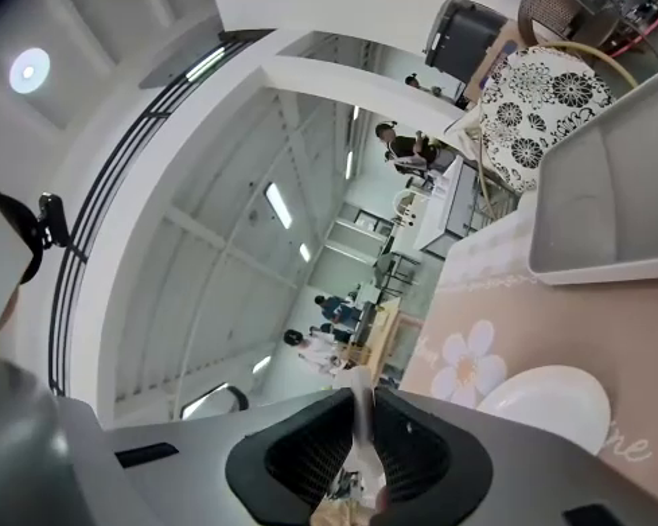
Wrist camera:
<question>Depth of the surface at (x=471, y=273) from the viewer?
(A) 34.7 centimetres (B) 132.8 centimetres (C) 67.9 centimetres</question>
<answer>(A)</answer>
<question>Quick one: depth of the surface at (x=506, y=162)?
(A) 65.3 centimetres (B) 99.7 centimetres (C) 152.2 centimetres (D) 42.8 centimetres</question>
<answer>(D)</answer>
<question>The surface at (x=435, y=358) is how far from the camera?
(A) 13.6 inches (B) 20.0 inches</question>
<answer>(A)</answer>
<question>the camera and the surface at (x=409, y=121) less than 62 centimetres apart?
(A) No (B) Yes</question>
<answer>(A)</answer>
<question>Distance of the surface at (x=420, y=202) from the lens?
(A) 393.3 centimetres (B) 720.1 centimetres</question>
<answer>(A)</answer>
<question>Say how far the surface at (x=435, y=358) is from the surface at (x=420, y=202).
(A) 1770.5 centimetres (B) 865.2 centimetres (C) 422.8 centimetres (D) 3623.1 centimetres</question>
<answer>(C)</answer>
